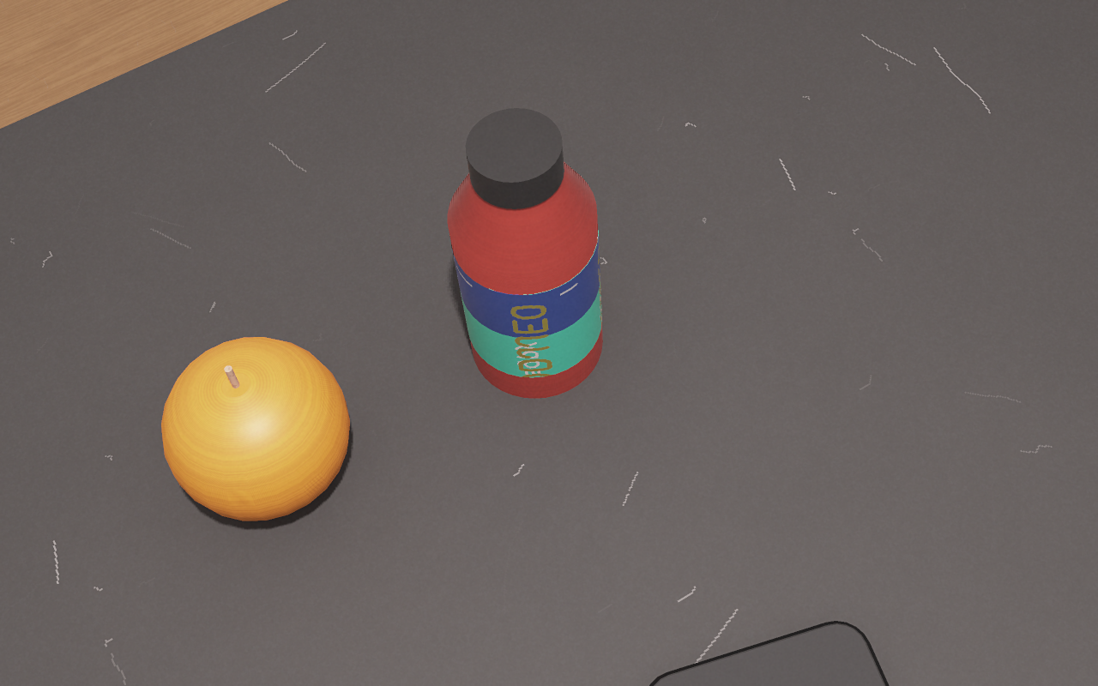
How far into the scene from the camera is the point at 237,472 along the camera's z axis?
44.5 centimetres

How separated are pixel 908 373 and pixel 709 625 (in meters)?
0.12

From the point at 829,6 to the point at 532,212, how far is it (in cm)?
24.2

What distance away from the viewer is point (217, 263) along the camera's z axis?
550mm

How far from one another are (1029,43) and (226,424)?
1.226ft

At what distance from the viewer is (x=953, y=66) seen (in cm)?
58.4

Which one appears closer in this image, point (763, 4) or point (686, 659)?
point (686, 659)

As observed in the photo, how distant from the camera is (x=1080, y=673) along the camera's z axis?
0.44 metres

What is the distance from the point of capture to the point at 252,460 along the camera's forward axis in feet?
1.46

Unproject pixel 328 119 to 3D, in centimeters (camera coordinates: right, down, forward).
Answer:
(-9.4, -9.5, 58.8)

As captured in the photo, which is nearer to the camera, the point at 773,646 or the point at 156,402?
the point at 773,646

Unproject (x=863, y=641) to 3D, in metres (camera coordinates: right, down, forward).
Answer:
(0.101, 0.096, 0.443)

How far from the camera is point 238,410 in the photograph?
44.5cm

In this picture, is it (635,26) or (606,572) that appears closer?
(606,572)

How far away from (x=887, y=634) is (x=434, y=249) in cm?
22.6

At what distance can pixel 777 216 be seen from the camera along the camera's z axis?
54.6 cm

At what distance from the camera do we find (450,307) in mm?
532
